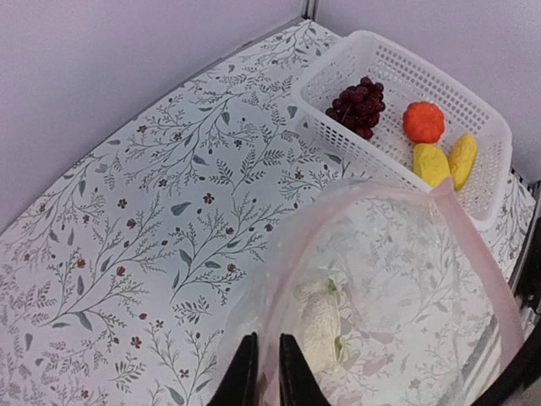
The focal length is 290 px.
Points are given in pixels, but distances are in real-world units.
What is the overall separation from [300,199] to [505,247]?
0.400 meters

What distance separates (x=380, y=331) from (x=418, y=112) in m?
0.357

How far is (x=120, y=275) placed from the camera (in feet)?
1.226

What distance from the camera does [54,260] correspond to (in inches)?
14.76

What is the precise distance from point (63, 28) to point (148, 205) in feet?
0.984

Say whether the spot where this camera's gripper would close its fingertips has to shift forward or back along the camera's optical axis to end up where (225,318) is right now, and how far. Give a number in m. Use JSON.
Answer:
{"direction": "forward", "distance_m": 0.264}

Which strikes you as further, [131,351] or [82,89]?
[82,89]

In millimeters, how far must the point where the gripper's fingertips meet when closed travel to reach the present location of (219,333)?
291

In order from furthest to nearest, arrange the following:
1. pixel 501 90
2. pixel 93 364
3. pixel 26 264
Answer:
pixel 501 90 > pixel 26 264 > pixel 93 364

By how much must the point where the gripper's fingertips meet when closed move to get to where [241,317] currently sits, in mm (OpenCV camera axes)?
(-35, 104, 264)

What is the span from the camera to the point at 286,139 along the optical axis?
47.4 centimetres

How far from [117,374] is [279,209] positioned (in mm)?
341

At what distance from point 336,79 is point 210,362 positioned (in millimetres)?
479

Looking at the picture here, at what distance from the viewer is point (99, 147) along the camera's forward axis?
46.2cm

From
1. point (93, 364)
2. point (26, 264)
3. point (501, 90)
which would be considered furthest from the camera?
point (501, 90)

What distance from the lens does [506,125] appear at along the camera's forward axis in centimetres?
38.4

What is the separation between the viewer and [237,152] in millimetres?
461

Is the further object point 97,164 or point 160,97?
point 160,97

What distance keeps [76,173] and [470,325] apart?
71.1 centimetres

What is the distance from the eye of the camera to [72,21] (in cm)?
28.7

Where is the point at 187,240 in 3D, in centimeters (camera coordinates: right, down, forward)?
(-11.5, 5.9, 40.0)

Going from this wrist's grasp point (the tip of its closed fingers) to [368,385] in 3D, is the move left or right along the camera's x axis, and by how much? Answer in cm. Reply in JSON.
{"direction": "right", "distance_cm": 13.8}

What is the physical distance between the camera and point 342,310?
35.9 cm

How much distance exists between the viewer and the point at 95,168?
444 millimetres

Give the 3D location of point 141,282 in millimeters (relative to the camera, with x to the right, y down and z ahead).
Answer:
(-179, 118, 372)

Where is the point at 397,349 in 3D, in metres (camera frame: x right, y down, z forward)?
(0.184, 0.213, 0.343)
